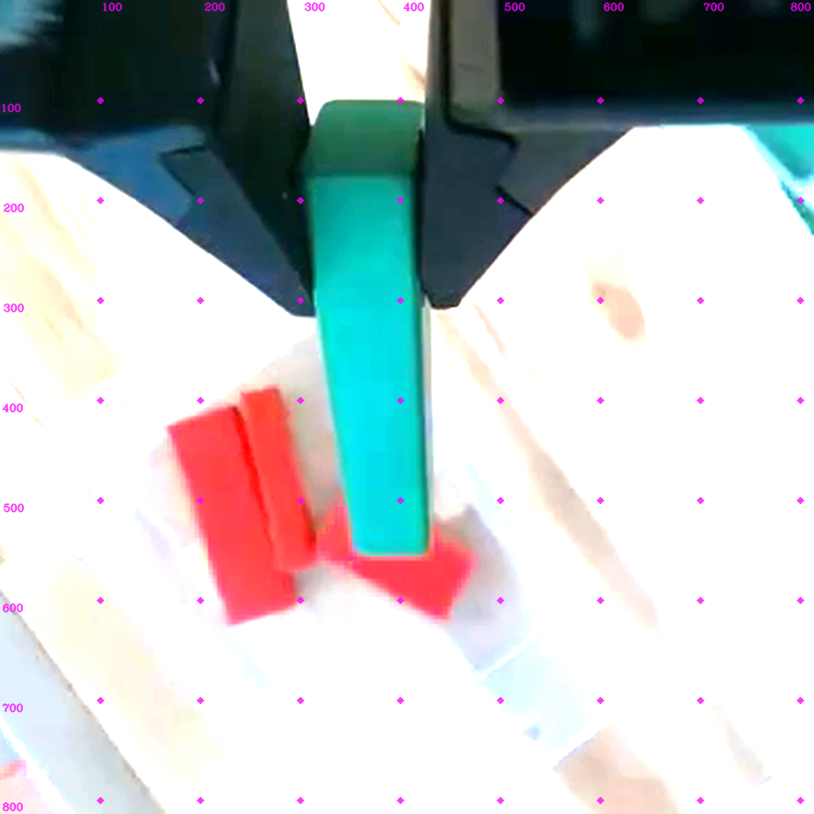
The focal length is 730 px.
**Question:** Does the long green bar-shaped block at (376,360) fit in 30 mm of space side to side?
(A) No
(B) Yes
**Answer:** (B) Yes

